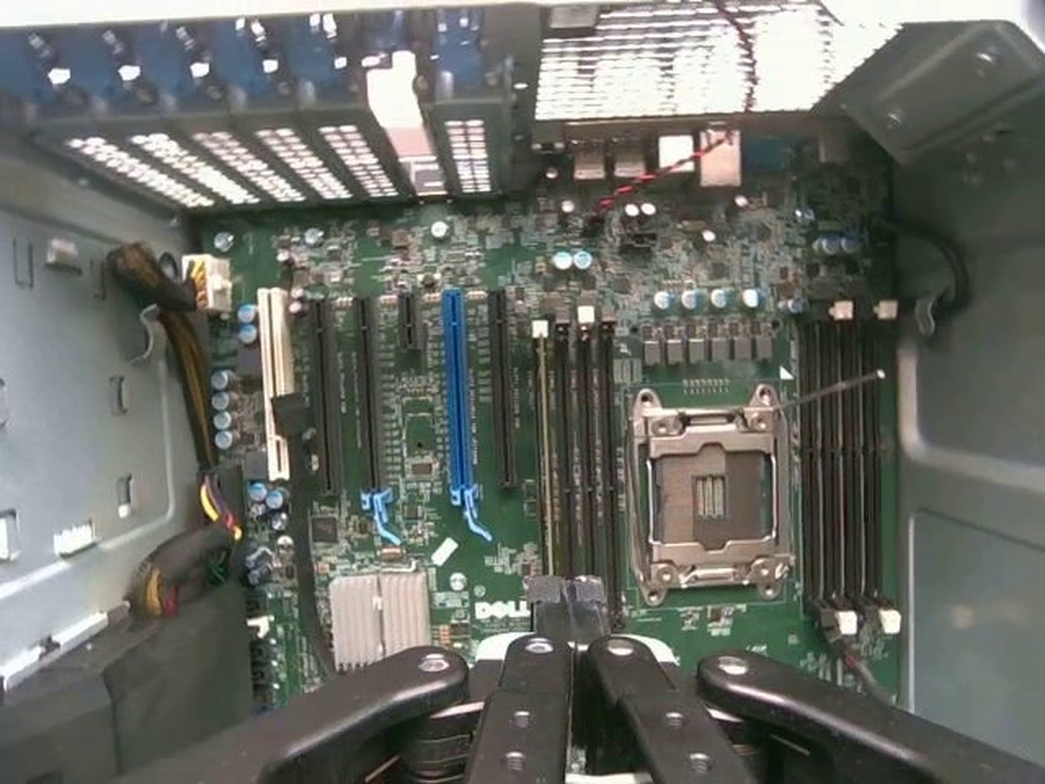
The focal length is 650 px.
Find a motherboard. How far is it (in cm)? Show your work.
Location: (564, 383)
Endpoints: (217, 429), (893, 413)
Size in pixels = sqrt((893 - 217)^2 + (429 - 413)^2) = 676 px
Actual size: about 32.5 cm
Depth = focal length * actual size / size in pixels = 650 * 32.5 / 676 = 31.2 cm
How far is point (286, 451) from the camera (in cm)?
29.4
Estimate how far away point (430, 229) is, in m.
0.30
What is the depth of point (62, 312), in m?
0.22
